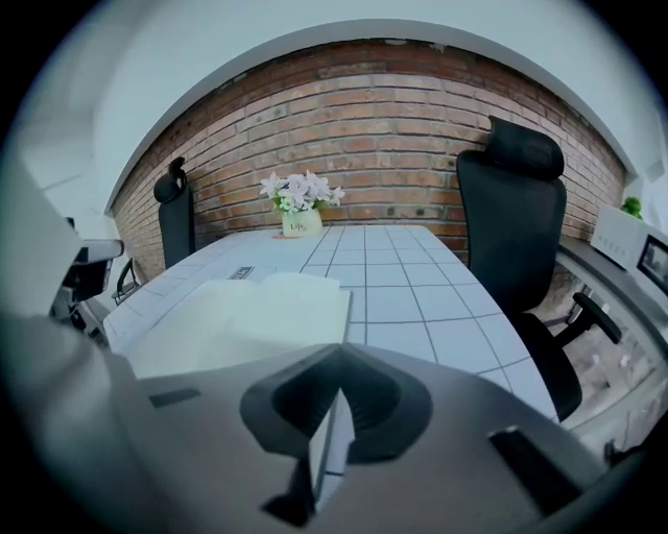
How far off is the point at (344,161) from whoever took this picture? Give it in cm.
49 centimeters
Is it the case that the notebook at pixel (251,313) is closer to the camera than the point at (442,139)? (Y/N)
Y
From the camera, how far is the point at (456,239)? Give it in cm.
54 centimeters
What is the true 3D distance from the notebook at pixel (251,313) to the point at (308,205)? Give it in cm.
29 centimeters
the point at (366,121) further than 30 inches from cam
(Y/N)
N
